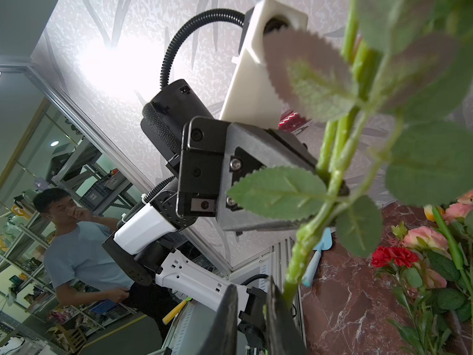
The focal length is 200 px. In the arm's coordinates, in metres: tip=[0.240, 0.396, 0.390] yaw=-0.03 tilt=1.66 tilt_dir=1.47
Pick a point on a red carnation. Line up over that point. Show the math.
Red carnation: pixel (401, 255)
Where the gripper would land: below the picture
Gap right in the picture ≈ 0.115 m
Gap up in the picture ≈ 0.216 m
Picture right, in the arm's axes = (cos(yaw), sin(yaw)) = (cos(-0.03), sin(-0.03)) = (1.000, -0.030)
Picture up, in the arm's axes = (-sin(yaw), cos(yaw)) = (0.030, 1.000)
Move = gap right × picture right + gap up × picture up = 0.115 × (1.000, -0.030) + 0.216 × (0.030, 1.000) = (0.121, 0.213) m
Target = tip + move = (0.240, 0.396) + (0.121, 0.213) = (0.361, 0.609) m
Length of the move = √(0.121² + 0.213²) = 0.245 m
Already lined up (within 0.02 m)? 0.245 ≥ 0.02, so no
